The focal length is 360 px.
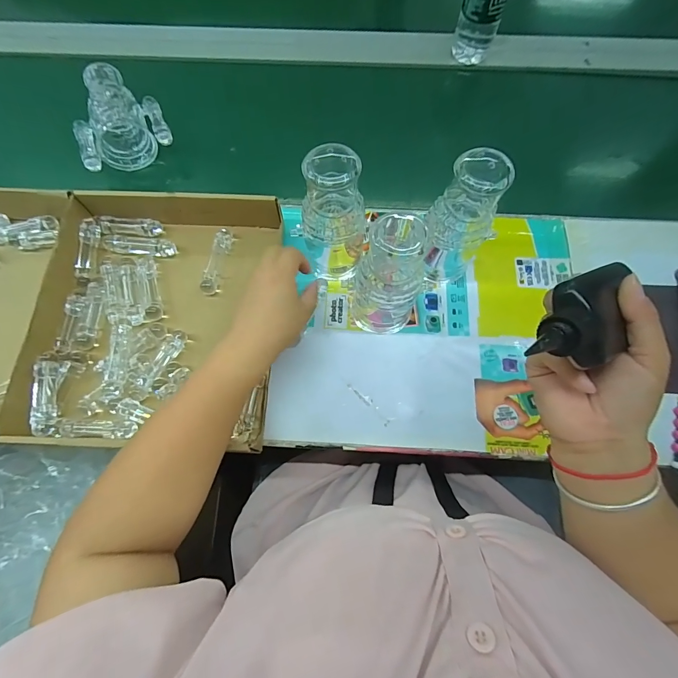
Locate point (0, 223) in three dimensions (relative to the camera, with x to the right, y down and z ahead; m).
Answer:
(-0.482, -0.164, 0.515)

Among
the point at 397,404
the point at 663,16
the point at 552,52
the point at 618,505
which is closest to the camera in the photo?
the point at 618,505

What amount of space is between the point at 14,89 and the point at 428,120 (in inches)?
41.02

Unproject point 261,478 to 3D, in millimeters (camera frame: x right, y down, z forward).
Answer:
(-117, 211, 547)

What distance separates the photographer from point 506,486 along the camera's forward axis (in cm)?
53.5

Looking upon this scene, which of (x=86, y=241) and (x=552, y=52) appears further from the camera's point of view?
(x=552, y=52)

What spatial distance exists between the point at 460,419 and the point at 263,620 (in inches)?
11.99

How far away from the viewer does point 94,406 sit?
42.7 centimetres

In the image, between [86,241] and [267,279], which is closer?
[267,279]

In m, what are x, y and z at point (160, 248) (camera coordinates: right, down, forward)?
(-0.241, -0.122, 0.489)

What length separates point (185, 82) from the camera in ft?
2.189

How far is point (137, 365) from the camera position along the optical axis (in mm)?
437

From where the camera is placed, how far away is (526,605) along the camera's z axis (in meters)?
0.215

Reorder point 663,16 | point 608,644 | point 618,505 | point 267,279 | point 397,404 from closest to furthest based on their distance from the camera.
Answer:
point 608,644 → point 618,505 → point 267,279 → point 397,404 → point 663,16

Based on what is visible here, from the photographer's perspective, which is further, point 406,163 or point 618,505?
point 406,163

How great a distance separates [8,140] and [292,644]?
1388 mm

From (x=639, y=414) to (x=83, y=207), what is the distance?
63.0 centimetres

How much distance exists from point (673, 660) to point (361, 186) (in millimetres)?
862

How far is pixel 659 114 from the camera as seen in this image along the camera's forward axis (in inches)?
26.35

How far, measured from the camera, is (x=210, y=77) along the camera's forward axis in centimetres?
68.0

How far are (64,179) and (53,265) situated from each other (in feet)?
2.933

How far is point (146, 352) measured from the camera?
1.471 ft

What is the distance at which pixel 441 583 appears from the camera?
0.771ft
